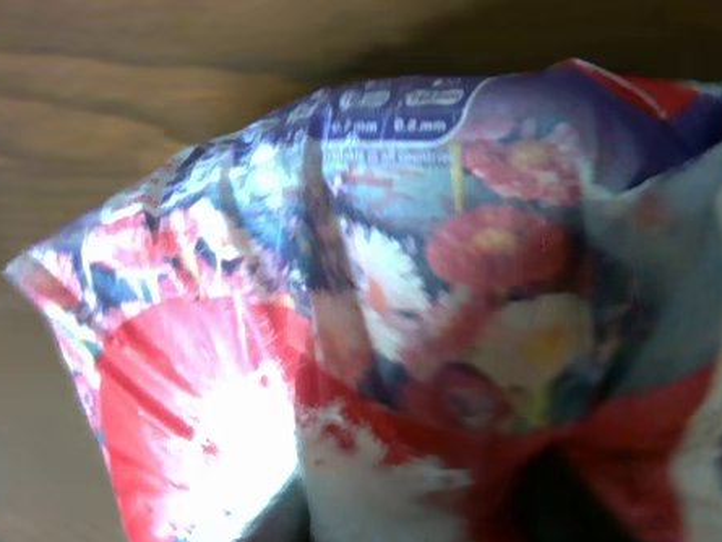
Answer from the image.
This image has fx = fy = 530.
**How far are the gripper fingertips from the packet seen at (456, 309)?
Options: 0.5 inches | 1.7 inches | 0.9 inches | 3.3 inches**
1.7 inches

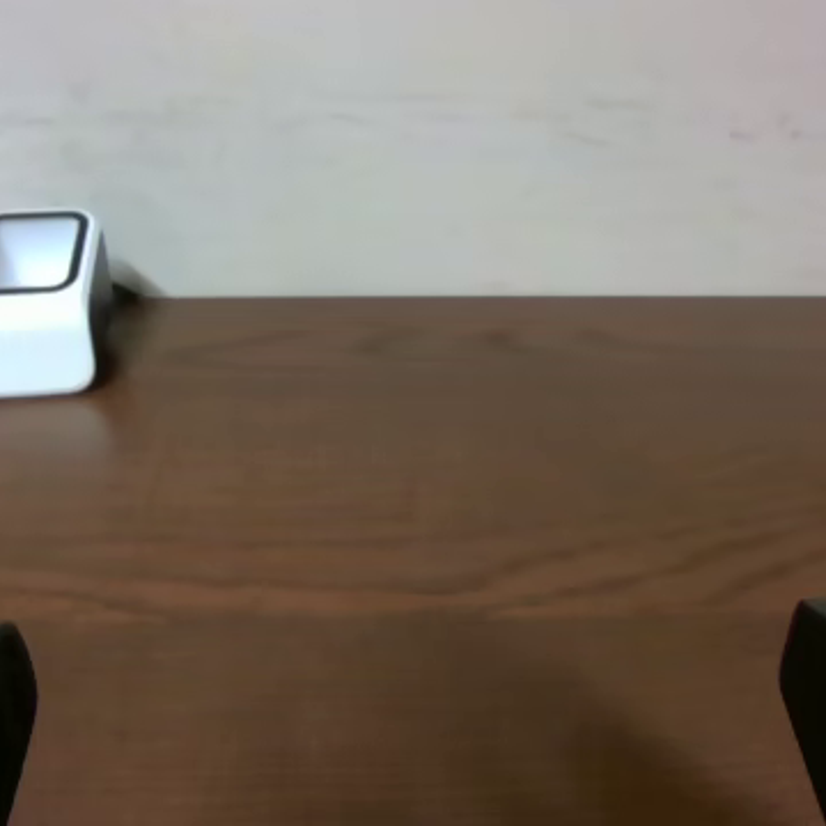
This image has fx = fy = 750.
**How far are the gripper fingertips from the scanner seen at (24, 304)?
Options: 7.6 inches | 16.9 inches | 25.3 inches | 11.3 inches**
16.9 inches

